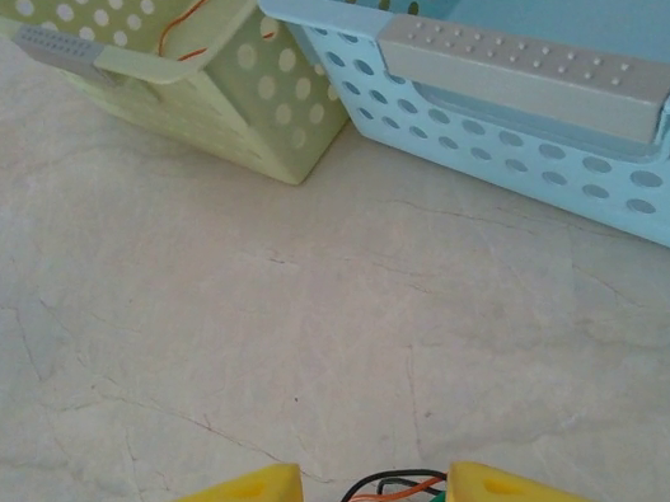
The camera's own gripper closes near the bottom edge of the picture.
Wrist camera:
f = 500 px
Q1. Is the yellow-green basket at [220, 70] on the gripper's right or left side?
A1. left

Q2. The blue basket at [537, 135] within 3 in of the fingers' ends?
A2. no

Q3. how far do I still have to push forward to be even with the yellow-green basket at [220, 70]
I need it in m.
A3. 0.130 m

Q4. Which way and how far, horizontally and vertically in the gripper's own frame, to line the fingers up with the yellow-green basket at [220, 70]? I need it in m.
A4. left 0.055 m, up 0.068 m

